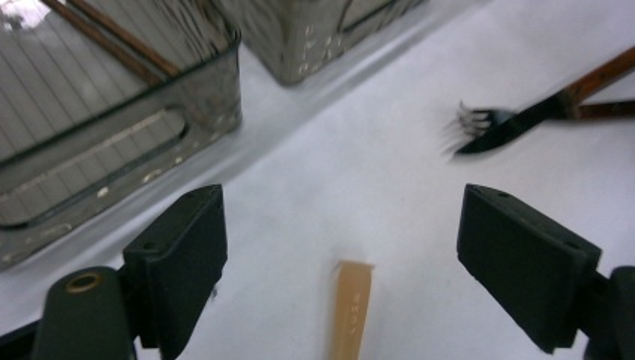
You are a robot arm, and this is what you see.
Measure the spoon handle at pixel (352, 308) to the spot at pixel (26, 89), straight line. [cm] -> About 22.1 cm
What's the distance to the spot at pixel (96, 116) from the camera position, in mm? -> About 113 mm
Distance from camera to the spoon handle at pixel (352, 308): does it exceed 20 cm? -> No
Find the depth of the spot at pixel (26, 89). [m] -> About 0.185 m
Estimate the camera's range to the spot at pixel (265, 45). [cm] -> About 19.2 cm
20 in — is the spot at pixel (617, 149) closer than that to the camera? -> Yes
